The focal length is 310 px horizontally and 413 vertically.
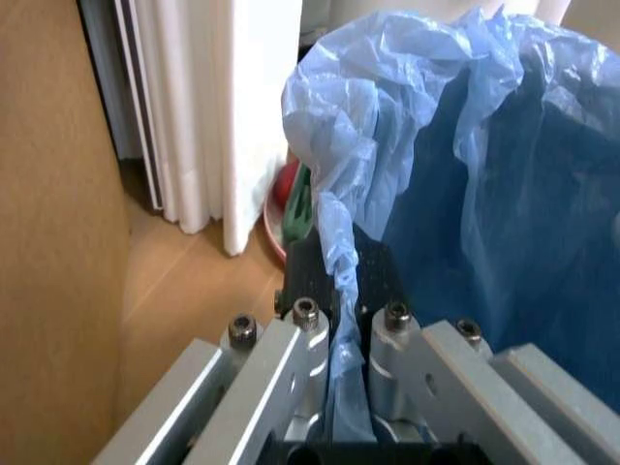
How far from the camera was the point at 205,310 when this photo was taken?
1.521 feet

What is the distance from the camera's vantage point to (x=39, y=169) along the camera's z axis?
24.3 cm

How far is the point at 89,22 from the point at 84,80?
152mm

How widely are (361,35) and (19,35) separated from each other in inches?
10.32

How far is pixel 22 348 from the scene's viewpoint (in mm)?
213

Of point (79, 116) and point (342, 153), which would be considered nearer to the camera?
point (342, 153)

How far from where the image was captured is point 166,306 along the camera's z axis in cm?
45.5

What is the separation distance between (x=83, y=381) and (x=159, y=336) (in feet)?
0.440

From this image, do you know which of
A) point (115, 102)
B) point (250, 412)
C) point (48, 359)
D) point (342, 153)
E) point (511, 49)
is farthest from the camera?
point (115, 102)

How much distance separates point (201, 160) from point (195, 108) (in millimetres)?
65

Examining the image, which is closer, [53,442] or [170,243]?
[53,442]

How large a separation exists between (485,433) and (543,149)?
0.502ft

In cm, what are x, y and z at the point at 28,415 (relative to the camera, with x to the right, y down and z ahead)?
(-19.3, 9.4, 21.6)

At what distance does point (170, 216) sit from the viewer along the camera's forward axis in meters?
0.519

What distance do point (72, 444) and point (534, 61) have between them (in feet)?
1.274

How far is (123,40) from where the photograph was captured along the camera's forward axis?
14.65 inches

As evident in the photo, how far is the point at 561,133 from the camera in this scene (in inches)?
6.27

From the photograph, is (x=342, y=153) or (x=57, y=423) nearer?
(x=342, y=153)

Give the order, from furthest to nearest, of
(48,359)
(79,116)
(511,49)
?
(79,116), (48,359), (511,49)

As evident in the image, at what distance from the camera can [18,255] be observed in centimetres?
21.4

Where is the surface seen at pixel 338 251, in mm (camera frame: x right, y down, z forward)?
(10, 4, 100)

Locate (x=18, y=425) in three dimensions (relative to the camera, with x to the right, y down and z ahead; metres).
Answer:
(-0.191, 0.095, 0.207)

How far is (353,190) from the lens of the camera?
108 millimetres
